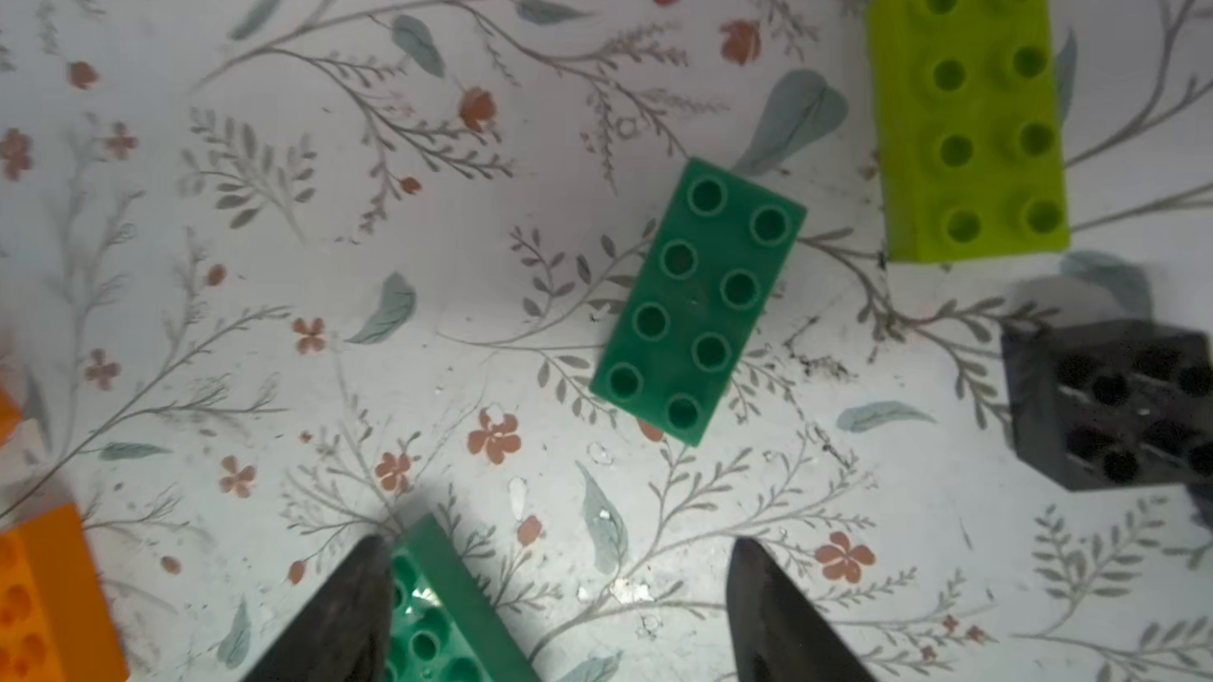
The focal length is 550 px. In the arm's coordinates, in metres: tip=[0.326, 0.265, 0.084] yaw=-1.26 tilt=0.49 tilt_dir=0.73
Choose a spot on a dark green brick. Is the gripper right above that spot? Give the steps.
Dark green brick: at (460, 656)
Spot straight below the gripper: (613, 435)
Gap right in the image ≈ -0.042 m
Gap up in the image ≈ -0.058 m
Image right, in the arm's axes = (cos(yaw), sin(yaw)) = (cos(-1.26), sin(-1.26)) = (0.306, -0.952)
Image up, in the arm's axes = (-sin(yaw), cos(yaw)) = (0.952, 0.306)
Move = gap right × image right + gap up × image up = -0.042 × (0.306, -0.952) + (-0.058) × (0.952, 0.306) = (-0.068, 0.022) m
Target = tip + move = (0.326, 0.265) + (-0.068, 0.022) = (0.258, 0.287) m
Length of the move = √((-0.068)² + 0.022²) = 0.071 m
Lined up (within 0.02 m)? 0.071 ≥ 0.02, so no
